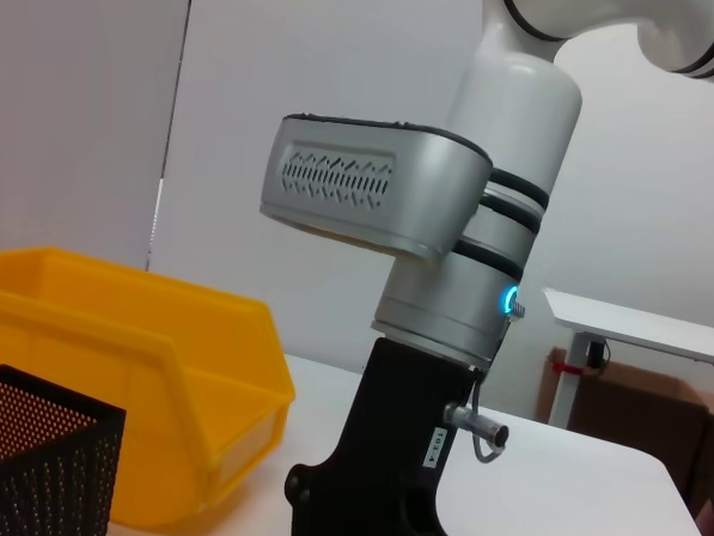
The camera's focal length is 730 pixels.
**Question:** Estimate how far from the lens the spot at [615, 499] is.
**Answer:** About 62.3 cm

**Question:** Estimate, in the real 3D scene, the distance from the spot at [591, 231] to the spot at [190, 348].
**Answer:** About 216.4 cm

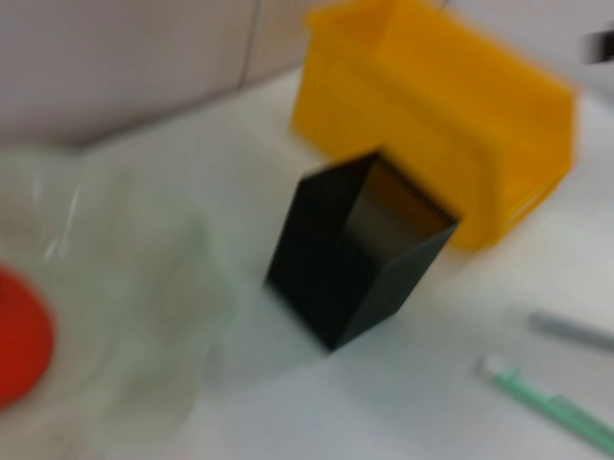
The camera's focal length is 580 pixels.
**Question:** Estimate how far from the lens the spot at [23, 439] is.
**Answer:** About 30.2 cm

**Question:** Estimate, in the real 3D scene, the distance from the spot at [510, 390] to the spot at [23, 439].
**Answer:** About 31.4 cm

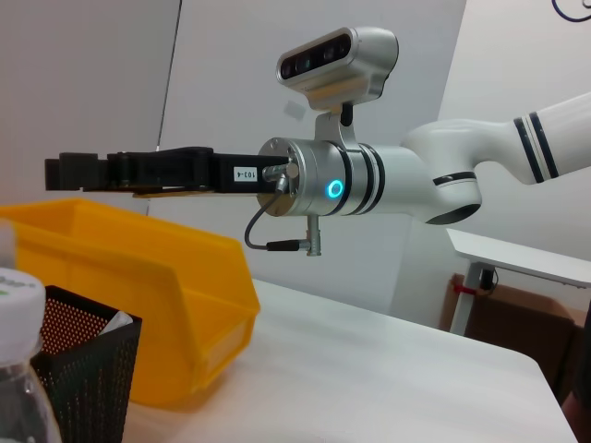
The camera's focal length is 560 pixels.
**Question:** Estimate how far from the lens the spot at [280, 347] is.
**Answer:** About 62.1 cm

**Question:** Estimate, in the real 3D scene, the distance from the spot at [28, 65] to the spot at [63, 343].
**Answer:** About 30.5 cm

